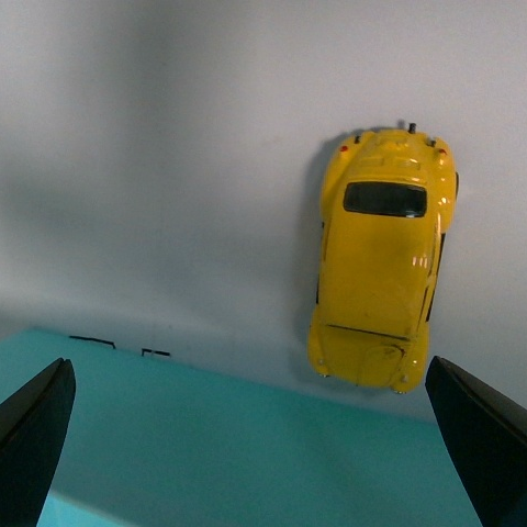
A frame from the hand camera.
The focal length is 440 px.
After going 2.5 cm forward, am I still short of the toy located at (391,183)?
Yep
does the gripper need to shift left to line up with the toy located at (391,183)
Nope
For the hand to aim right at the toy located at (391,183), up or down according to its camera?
up
